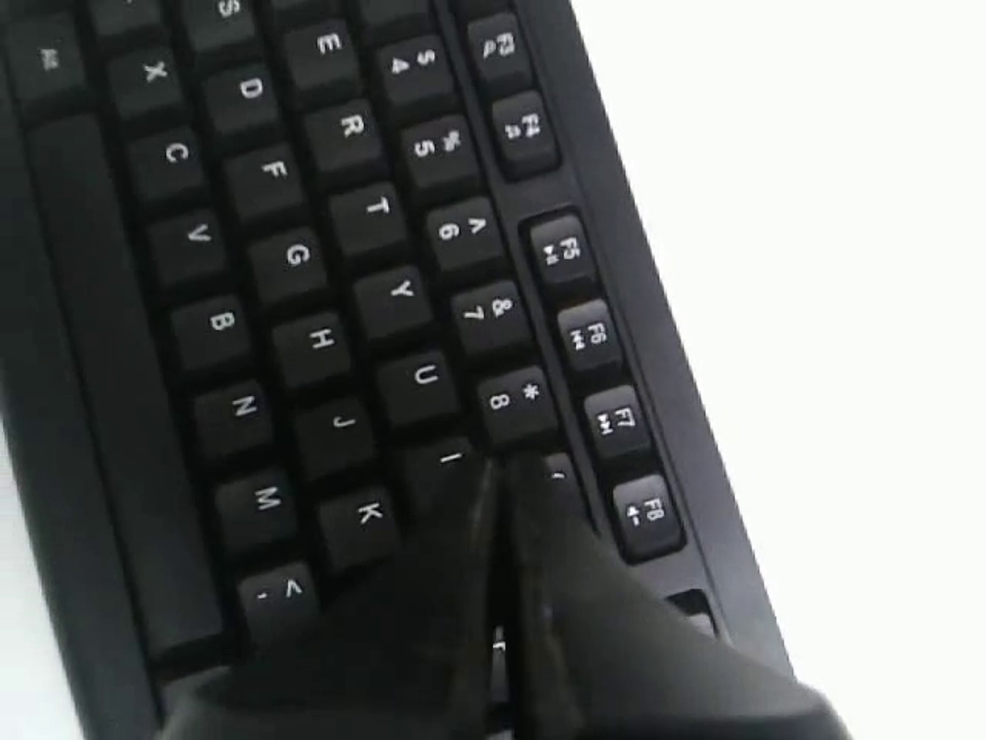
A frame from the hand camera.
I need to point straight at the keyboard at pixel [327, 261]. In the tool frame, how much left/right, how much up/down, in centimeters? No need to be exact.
4 left, 3 up

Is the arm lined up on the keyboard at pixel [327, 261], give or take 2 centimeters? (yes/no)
No

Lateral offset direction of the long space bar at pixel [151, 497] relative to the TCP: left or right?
left

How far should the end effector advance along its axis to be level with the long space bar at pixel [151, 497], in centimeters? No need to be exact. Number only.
4

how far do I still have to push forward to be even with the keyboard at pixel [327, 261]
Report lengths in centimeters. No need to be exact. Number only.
6

